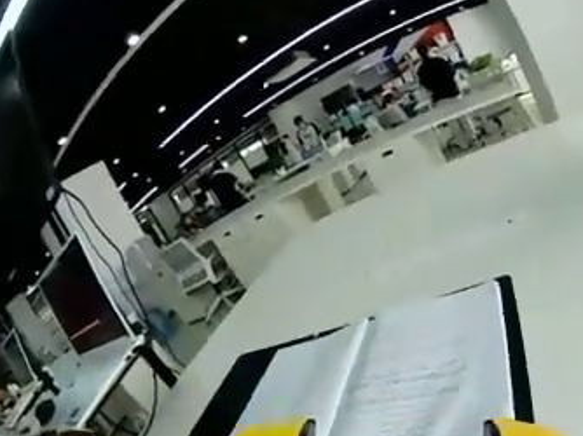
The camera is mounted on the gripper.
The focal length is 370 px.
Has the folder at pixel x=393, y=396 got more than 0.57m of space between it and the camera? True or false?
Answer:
false
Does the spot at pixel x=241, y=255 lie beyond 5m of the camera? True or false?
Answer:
false
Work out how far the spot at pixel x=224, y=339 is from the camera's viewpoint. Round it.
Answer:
0.8m
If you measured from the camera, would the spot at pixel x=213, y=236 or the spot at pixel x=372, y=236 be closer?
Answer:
the spot at pixel x=372, y=236
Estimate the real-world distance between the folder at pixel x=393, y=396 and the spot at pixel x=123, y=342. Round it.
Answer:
0.6m
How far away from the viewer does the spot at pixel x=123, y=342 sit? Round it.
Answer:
0.7m
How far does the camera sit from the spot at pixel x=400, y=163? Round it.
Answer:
2.4m
